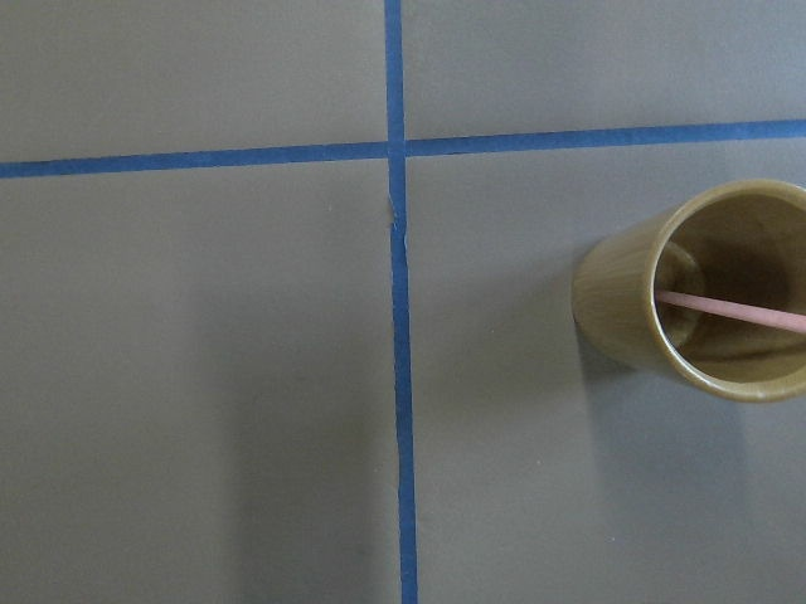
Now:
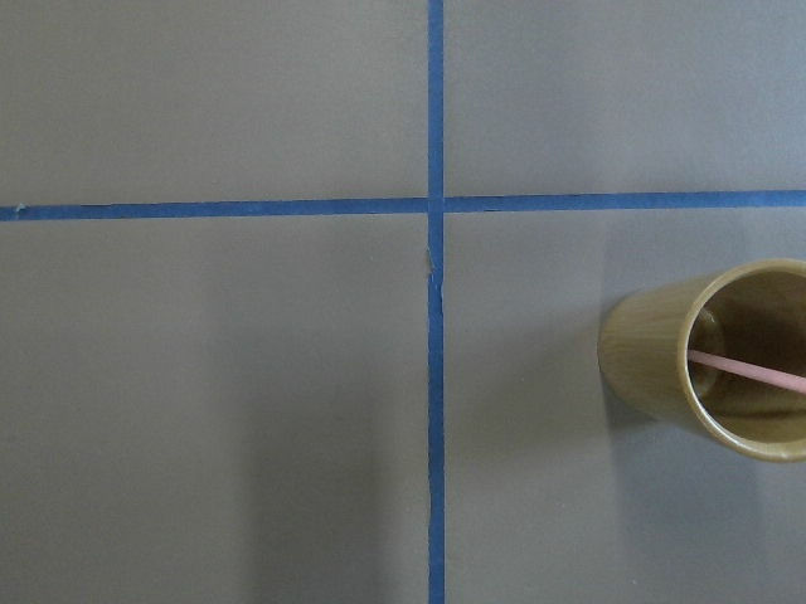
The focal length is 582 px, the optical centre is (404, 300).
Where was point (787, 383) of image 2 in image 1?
[766, 319]
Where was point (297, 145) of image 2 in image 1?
[247, 89]
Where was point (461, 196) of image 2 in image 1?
[423, 139]
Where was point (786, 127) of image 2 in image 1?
[770, 52]
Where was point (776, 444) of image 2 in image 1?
[753, 384]
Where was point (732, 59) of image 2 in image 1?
out of view
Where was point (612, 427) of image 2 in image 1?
[588, 379]
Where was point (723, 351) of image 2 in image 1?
[702, 291]
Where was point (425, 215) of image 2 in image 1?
[385, 161]
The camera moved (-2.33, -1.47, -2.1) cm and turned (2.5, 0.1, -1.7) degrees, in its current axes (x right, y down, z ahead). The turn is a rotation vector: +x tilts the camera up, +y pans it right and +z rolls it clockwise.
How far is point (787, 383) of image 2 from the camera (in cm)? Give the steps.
Match in image 1: (766, 319)
Lens distortion: small
With the camera's turn undone = (766, 319) rotated by (-2.5, -0.1, 1.7) degrees = (764, 355)
Parallax in y = 355 − 383 = -28 px
Pixels from centre = 355 − 300 = 55 px
Depth = (focal length × move down − pixels from centre × move ahead) / parallax = (582 × (-1.47) − 55 × (-2.1)) / (-28) = (-855.54 − (-115.5)) / (-28) = -740.04 / (-28) = 26.4 cm
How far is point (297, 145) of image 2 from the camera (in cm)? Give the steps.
Match in image 1: (247, 89)
Lens distortion: small
With the camera's turn undone = (247, 89) rotated by (-2.5, -0.1, 1.7) degrees = (254, 113)
Parallax in x = 254 − 297 = -43 px
Pixels from centre = 254 − 404 = -150 px
Depth = (focal length × move right − pixels from centre × move ahead) / parallax = (582 × (-2.33) − (-150) × (-2.1)) / (-43) = (-1356.06 − 315) / (-43) = -1671.06 / (-43) = 38.9 cm
